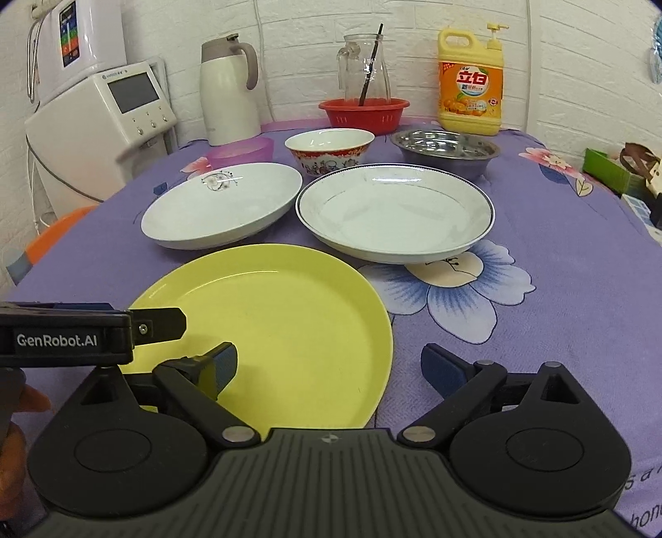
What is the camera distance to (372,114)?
0.523 meters

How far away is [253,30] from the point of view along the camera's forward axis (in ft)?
1.892

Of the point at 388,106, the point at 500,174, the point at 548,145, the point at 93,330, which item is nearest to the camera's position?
the point at 93,330

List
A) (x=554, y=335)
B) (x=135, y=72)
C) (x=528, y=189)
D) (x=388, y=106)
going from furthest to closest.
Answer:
1. (x=135, y=72)
2. (x=388, y=106)
3. (x=528, y=189)
4. (x=554, y=335)

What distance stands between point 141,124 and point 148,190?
0.956 feet

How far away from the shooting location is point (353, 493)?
1.60 inches

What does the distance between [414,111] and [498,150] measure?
414 millimetres

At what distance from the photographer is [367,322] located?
0.590ft

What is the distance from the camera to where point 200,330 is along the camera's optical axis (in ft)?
0.642

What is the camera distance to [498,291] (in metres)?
0.201

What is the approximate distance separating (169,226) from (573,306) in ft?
1.270

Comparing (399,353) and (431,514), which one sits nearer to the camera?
(431,514)

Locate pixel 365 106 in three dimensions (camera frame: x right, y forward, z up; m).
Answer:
(0.062, 0.507, 0.297)

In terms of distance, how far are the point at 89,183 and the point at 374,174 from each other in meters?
0.762

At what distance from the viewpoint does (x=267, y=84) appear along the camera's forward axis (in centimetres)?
66.9

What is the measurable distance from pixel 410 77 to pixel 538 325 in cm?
67.1

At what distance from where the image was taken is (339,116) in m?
0.548

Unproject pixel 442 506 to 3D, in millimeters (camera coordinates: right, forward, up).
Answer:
(18, 36, -38)

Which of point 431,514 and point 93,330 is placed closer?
point 431,514

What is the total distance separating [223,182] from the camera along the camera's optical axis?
373 millimetres

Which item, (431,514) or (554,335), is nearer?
(431,514)

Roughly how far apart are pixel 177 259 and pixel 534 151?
24.80 inches

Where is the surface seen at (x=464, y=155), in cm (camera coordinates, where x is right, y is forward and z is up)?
(18.2, 37.5, 15.5)
